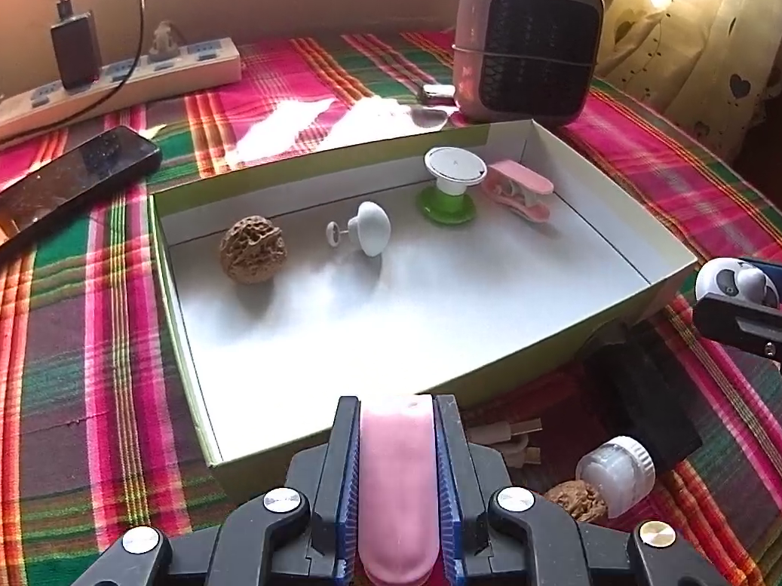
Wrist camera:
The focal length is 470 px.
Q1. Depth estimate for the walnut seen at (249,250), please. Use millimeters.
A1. 196 millimeters

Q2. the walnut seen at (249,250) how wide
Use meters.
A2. 0.031 meters

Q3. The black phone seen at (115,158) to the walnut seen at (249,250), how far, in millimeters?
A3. 157 millimeters

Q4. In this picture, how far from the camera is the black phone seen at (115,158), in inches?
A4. 10.3 inches

